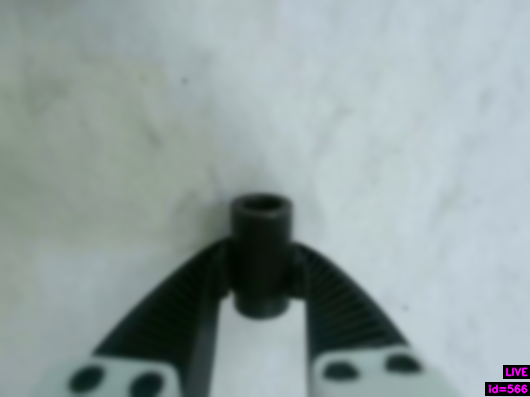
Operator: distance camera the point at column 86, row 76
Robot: Approximately 12.7 cm.
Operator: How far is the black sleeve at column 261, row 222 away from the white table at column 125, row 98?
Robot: That's roughly 6.5 cm.
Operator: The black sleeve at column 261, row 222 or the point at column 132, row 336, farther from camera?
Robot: The black sleeve at column 261, row 222 sits farther back.
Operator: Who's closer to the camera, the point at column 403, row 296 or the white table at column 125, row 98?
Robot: It looks like the white table at column 125, row 98 is nearer.
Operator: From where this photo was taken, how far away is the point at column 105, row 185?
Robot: Close to 13.8 cm.
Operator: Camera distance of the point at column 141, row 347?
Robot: Somewhere near 8.6 cm.
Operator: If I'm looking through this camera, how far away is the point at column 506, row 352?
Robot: Maybe 17.4 cm.
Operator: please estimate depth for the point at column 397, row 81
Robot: Somewhere near 13.6 cm.
